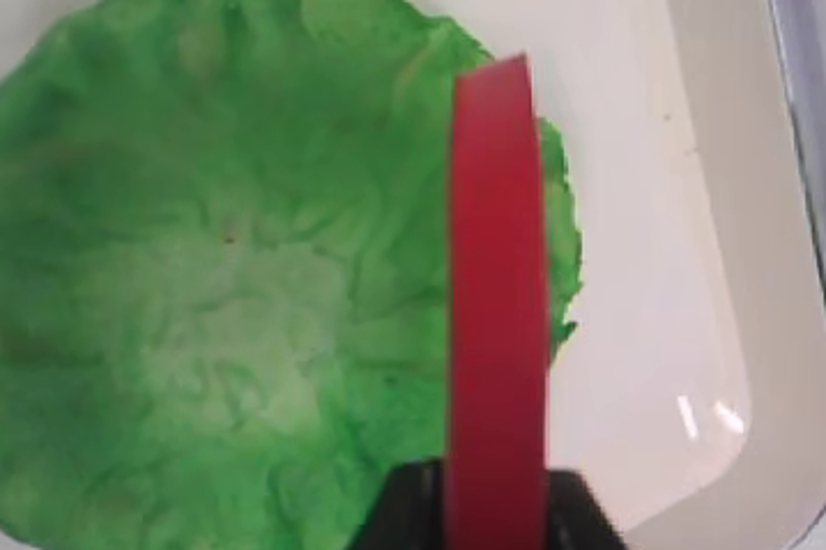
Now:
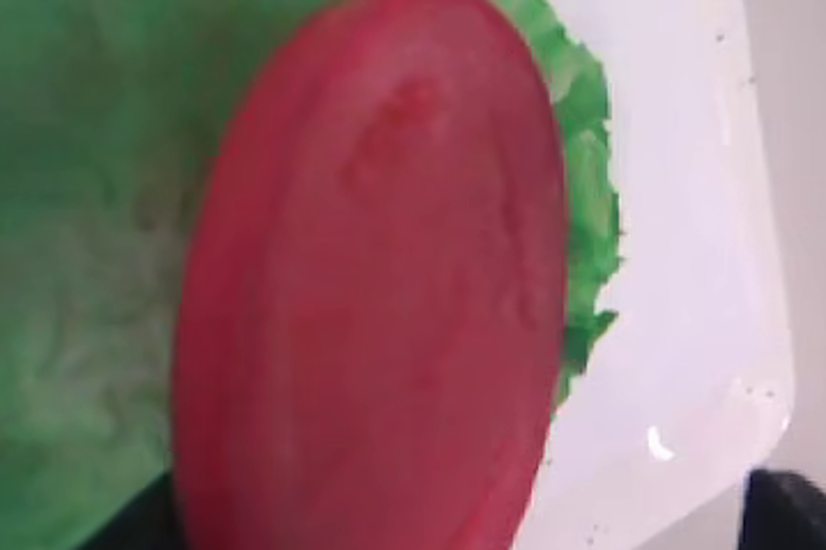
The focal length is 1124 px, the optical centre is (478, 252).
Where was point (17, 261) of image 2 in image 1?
[142, 261]
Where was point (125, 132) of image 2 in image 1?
[217, 173]
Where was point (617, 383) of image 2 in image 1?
[596, 392]
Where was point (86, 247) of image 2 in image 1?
[188, 253]
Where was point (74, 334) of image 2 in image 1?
[178, 316]
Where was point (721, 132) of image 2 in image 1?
[672, 190]
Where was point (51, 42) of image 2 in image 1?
[171, 111]
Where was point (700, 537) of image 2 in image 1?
[673, 529]
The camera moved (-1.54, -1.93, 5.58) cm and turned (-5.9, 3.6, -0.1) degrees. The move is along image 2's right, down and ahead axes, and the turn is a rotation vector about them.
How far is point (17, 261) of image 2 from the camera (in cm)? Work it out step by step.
In image 1: (142, 261)
Lens distortion: small
With the camera's turn undone = (142, 261) rotated by (5.9, -3.6, 0.1) degrees = (62, 143)
Shift in y = 143 - 261 = -118 px
Pixels from centre = 143 - 252 = -109 px
Depth = (focal length · move down - pixels from centre · move ahead) / shift = (1124 · (-1.93) - (-109) · 5.58) / (-118) = (-2169.32 - (-608.22)) / (-118) = -1561.1 / (-118) = 13.2 cm
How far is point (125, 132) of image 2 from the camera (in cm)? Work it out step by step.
In image 1: (217, 173)
Lens distortion: small
With the camera's turn undone = (217, 173) rotated by (5.9, -3.6, 0.1) degrees = (138, 52)
Shift in y = 52 - 132 = -80 px
Pixels from centre = 52 - 252 = -200 px
Depth = (focal length · move down - pixels from centre · move ahead) / shift = (1124 · (-1.93) - (-200) · 5.58) / (-80) = (-2169.32 - (-1116)) / (-80) = -1053.32 / (-80) = 13.2 cm
